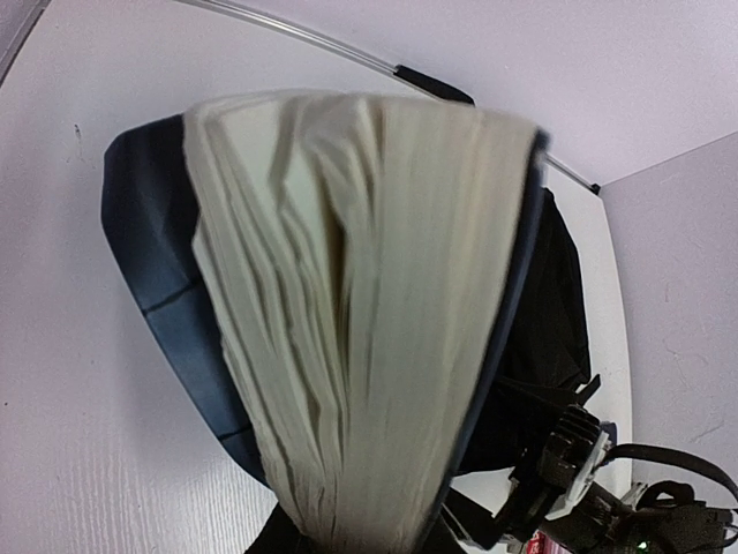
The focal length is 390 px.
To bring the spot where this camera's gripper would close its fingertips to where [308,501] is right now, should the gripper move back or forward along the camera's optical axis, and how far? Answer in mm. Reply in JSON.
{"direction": "back", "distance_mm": 36}

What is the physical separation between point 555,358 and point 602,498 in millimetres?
220

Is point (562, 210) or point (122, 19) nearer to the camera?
point (122, 19)

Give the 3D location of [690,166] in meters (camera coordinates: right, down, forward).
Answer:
(0.782, -0.243, 0.677)

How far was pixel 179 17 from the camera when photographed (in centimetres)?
33.6

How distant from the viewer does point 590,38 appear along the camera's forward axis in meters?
0.438

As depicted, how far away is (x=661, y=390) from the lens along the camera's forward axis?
67.8 centimetres

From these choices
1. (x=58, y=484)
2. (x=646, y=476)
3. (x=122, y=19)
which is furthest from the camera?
(x=646, y=476)

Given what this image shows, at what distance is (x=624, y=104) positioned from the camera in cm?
56.6

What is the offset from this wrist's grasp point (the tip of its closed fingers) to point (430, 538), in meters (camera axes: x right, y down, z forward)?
(0.012, -0.004, -0.036)

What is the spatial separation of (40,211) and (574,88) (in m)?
0.736

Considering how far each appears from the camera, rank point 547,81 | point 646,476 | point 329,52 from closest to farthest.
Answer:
1. point 329,52
2. point 547,81
3. point 646,476

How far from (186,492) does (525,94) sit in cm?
70.3

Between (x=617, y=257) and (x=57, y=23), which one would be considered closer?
(x=57, y=23)

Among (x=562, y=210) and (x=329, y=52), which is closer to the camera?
(x=329, y=52)

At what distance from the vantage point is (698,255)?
654 mm

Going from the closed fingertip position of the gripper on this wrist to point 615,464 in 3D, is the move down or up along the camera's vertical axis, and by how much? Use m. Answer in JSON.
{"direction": "down", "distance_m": 0.347}

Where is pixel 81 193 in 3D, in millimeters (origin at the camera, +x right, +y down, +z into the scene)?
(-221, -61, 254)

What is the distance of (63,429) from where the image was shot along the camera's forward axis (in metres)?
0.209

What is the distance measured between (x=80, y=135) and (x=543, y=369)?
522 millimetres

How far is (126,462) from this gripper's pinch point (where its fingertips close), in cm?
23.4

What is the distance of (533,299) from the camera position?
44.0 centimetres

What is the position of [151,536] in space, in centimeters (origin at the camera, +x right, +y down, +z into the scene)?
(-15.6, 20.0, 22.0)

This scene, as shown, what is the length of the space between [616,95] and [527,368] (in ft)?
1.717

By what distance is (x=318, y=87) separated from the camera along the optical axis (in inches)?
16.38

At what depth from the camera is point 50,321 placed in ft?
0.730

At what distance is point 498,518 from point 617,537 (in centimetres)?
9.8
